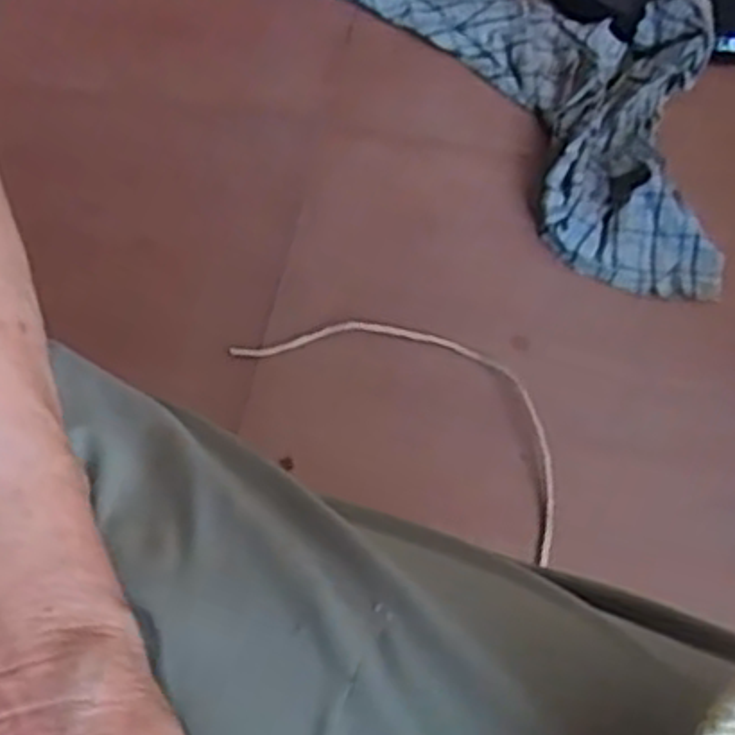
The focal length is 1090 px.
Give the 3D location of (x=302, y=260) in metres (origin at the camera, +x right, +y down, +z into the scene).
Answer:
(-0.056, -0.087, 0.911)

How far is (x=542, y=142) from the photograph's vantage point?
970mm

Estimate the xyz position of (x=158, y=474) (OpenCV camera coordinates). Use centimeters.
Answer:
(-6.5, 3.3, 33.4)

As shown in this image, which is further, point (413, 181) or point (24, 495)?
point (413, 181)

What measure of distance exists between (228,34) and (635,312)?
458 millimetres

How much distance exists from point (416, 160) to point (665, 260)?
22.6 cm

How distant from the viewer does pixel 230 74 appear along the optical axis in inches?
40.45

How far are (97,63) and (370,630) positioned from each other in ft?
2.842

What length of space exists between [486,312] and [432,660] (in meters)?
0.625

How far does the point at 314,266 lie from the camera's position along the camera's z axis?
2.959 feet

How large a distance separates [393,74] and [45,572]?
0.829m

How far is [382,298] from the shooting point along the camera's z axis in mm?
866

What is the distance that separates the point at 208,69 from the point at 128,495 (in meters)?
0.774

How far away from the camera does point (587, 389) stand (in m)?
0.860

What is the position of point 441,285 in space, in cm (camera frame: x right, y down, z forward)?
(5.7, -6.4, 89.8)

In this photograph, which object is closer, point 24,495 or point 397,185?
point 24,495

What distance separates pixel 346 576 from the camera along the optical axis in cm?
30.1

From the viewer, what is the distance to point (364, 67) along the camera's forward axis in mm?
1029

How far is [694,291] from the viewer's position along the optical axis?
0.906m

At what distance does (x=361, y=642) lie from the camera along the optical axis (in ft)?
0.937
